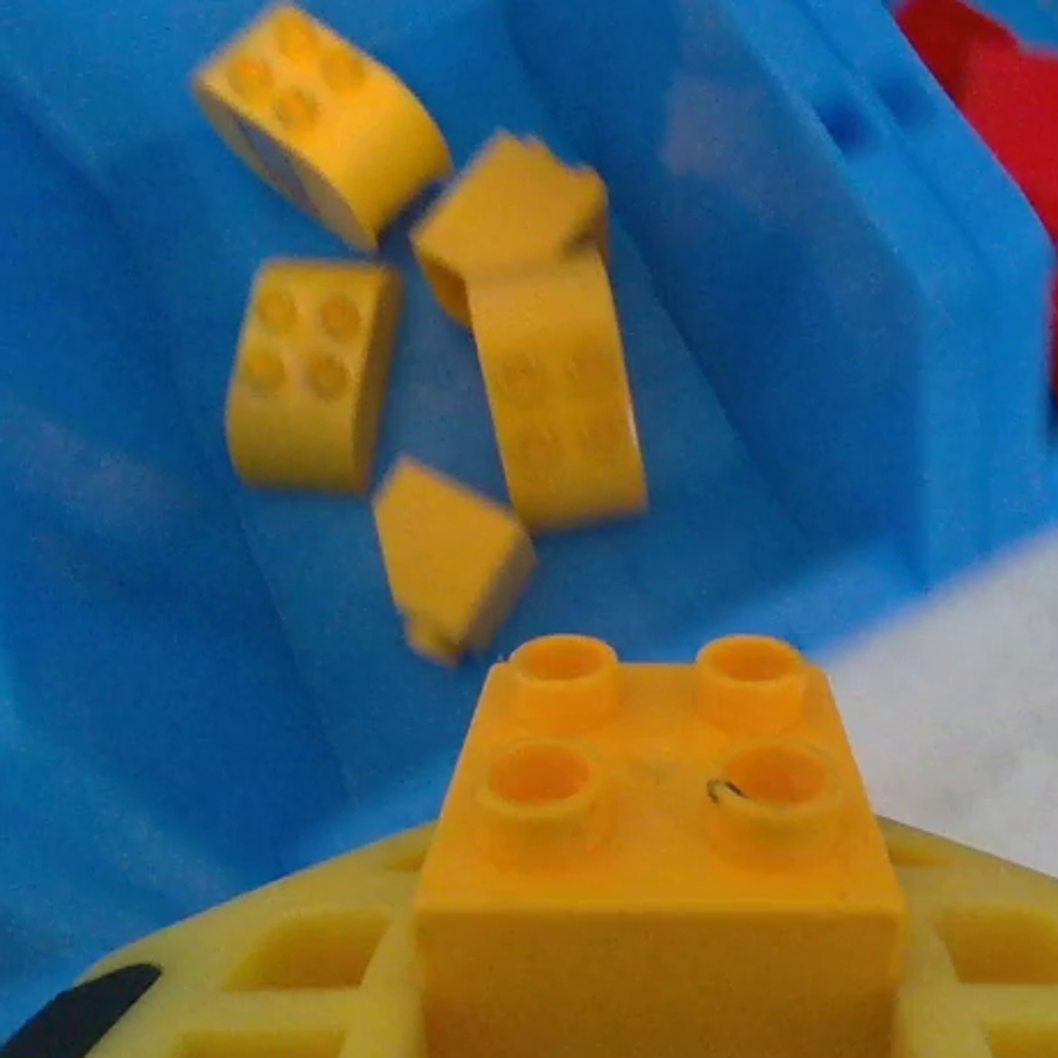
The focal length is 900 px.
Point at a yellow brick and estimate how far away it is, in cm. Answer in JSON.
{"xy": [322, 120], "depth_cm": 21.8}
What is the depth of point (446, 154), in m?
0.24
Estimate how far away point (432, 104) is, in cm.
26.5
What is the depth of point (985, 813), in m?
0.21
